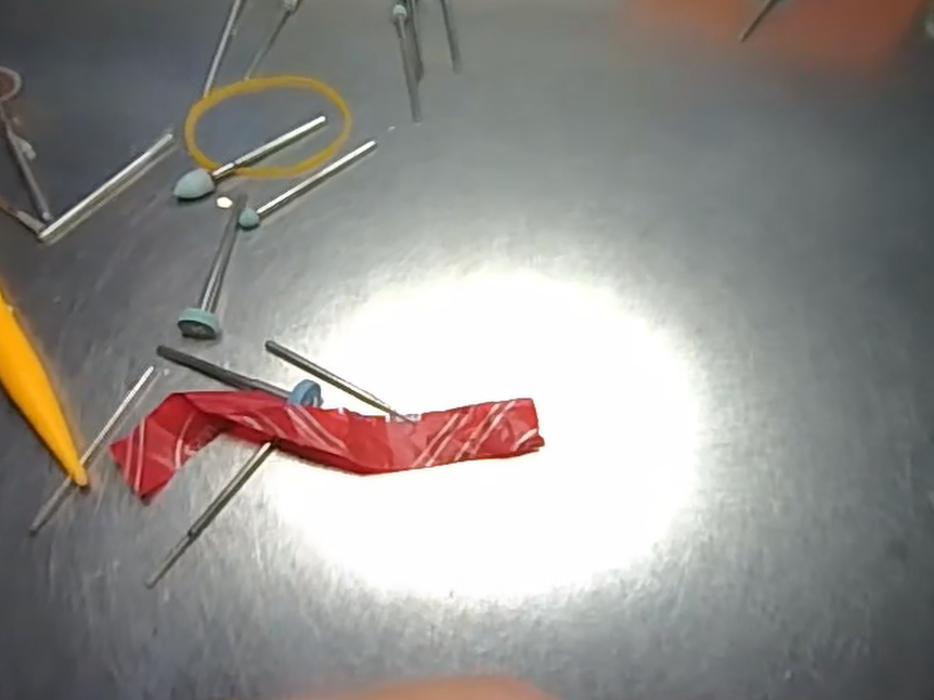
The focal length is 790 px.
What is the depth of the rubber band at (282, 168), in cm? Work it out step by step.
Endpoints: (183, 136), (352, 120)
Real span ≈ 5.0 cm
Span in pixels = sqrt((352 - 183)^2 + (136 - 120)^2) = 170 px
Depth = focal length * real span / span in pixels = 790 * 5.0 / 170 = 23.2 cm
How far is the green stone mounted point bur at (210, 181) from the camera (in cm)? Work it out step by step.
Endpoints: (177, 202), (323, 114)
Real span ≈ 4.9 cm
Span in pixels = sqrt((323 - 177)^2 + (202 - 114)^2) = 170 px
Depth = focal length * real span / span in pixels = 790 * 4.9 / 170 = 22.8 cm
